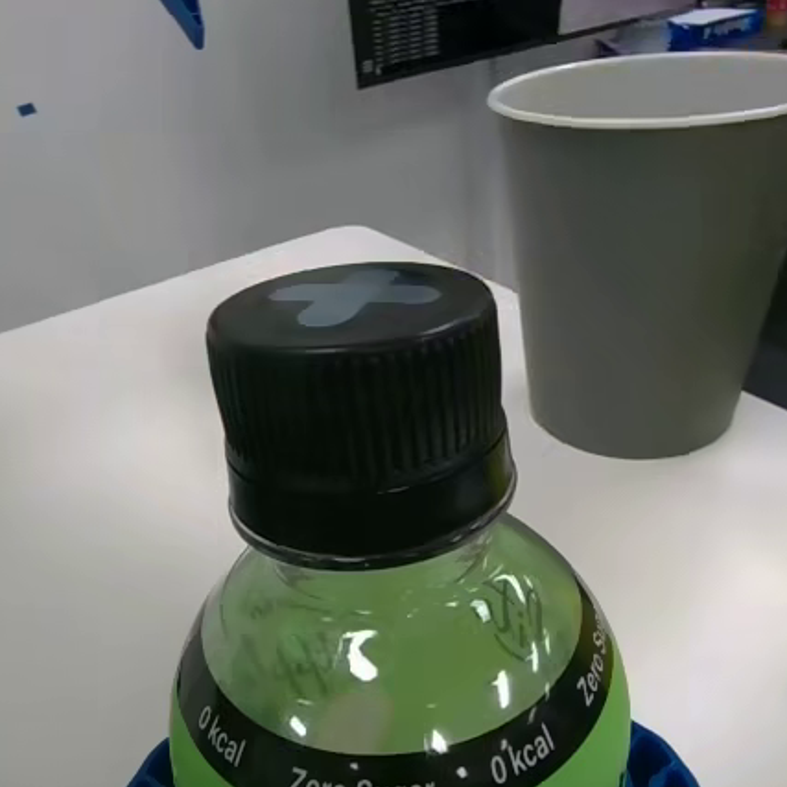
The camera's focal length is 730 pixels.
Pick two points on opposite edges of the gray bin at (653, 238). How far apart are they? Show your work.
Physical size ~ 27.8 cm
Edge pixels: (665, 55), (706, 442)
Size in the image = sqrt((706 - 665)**2 + (442 - 55)**2) = 389 px
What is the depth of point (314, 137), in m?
1.759
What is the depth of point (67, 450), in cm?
59.9
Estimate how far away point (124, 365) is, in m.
0.714
